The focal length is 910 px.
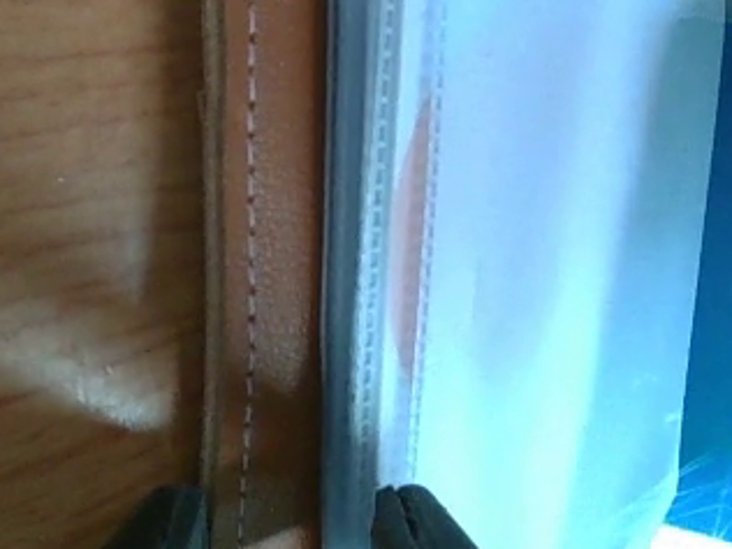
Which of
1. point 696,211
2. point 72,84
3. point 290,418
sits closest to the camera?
point 72,84

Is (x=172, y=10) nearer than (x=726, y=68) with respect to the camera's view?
Yes

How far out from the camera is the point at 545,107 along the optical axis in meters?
0.097

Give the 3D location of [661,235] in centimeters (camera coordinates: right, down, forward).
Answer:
(3.6, -0.5, 11.5)

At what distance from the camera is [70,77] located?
7.6 cm

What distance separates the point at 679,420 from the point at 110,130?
3.46 inches

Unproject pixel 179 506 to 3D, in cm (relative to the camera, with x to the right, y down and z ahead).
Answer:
(-1.8, 2.2, 8.7)

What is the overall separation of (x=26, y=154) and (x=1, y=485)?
0.103 ft

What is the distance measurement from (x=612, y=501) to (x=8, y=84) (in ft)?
0.305

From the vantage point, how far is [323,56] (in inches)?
3.42

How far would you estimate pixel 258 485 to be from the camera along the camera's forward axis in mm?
98

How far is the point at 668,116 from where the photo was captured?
110 mm

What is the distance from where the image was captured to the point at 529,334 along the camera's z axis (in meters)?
0.106

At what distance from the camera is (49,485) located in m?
0.086

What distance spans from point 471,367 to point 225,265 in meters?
0.031

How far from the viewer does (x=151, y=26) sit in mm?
79

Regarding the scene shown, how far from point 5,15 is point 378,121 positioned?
3.5 cm

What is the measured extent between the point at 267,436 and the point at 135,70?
41mm

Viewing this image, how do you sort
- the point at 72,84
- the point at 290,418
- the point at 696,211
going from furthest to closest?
the point at 696,211, the point at 290,418, the point at 72,84

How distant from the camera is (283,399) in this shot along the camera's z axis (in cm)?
9.6

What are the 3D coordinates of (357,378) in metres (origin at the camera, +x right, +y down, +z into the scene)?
(-0.001, 0.011, 0.094)

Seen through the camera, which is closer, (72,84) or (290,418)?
(72,84)

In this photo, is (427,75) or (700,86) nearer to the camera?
(427,75)
